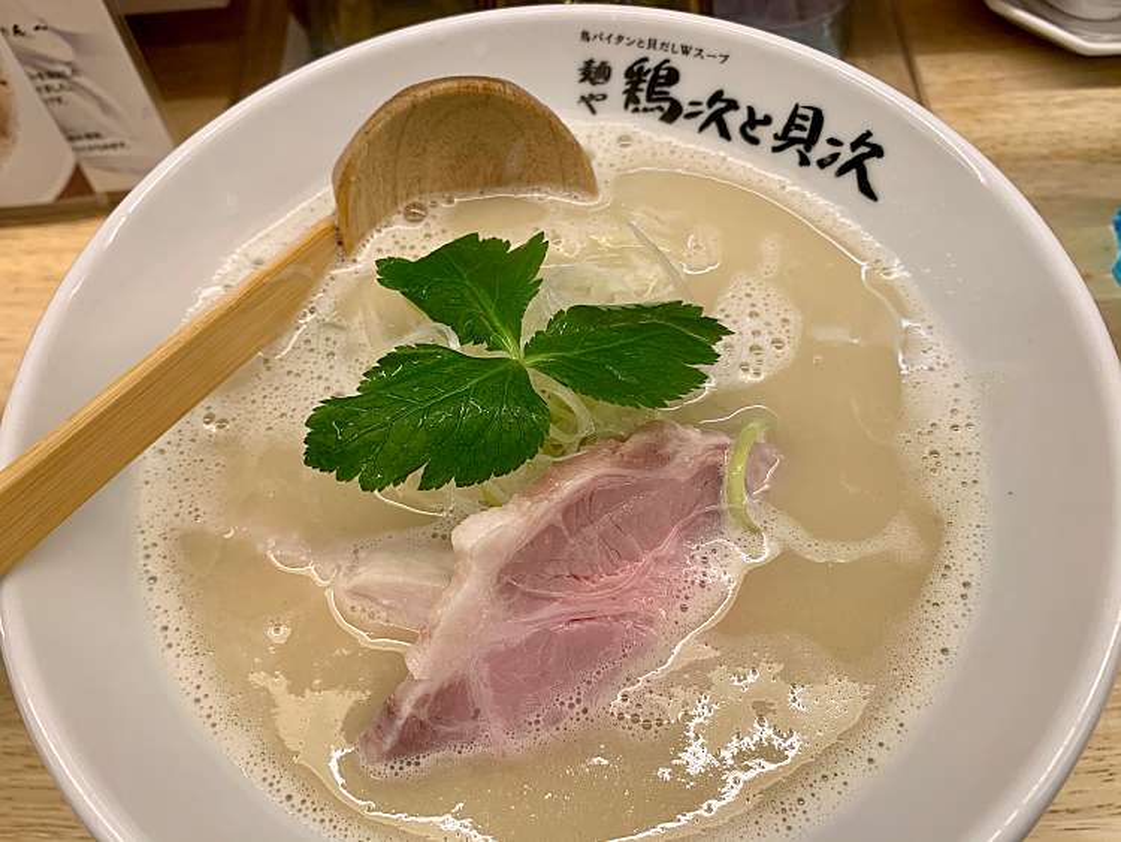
the sliced green onion seen at (742, 473) distance from lens:
32.4 centimetres
the green herb leaf seen at (429, 421) distance from lens:
30.1 centimetres
the mitsuba garnish distance from lens:
30.4 centimetres
pixel (9, 142) distance from lens:
39.8 centimetres
the pink pork slice distance from lens:
30.8 centimetres
pixel (1067, 578) distance from lens:
29.5 centimetres
